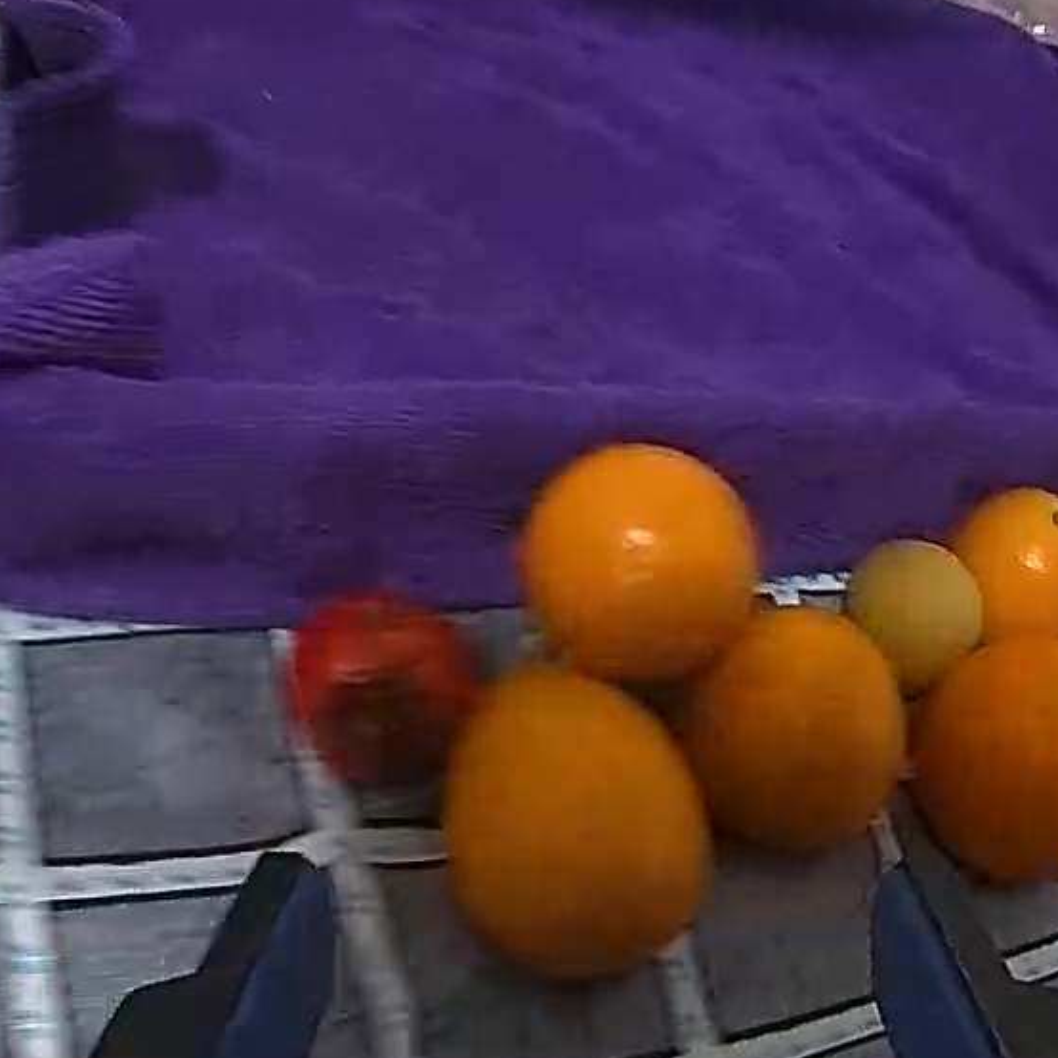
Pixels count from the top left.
- The large orange near (1030,766) is fixed in place; which horizontal direction should the purple towel near (394,197) be shifted to reach it?
1. right
2. left
- 1
- In camera terms, the target is the yellow fruit near (575,825): what left/right, up/down and forward/back move should the large orange near (1030,766) make to get there?
1. right: 2.6 in / down: 0.0 in / back: 1.3 in
2. left: 2.6 in / down: 0.0 in / back: 1.3 in
- 2
- Can you tell whether the purple towel near (394,197) is farther from the camera or closer to it than the yellow fruit near (575,825)?
1. closer
2. farther
- 2
- Which way, up or down in the image, would the yellow fruit near (575,825) have to slide to end up at the purple towel near (394,197)?
1. down
2. up
- 2
- Is the yellow fruit near (575,825) wider than 2 in across?
1. Yes
2. No
- 2
